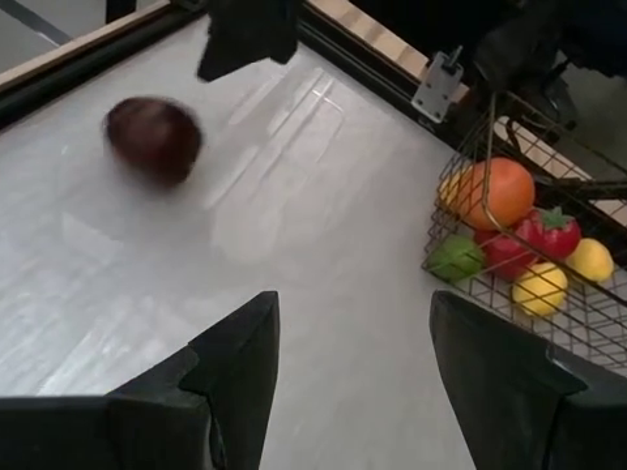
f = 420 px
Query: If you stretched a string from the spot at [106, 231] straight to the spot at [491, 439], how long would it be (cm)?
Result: about 31.9 centimetres
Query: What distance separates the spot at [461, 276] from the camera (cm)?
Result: about 42.6 centimetres
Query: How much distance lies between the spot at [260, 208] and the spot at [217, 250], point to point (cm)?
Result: about 6.5 centimetres
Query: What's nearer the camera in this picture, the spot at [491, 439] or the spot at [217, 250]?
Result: the spot at [491, 439]
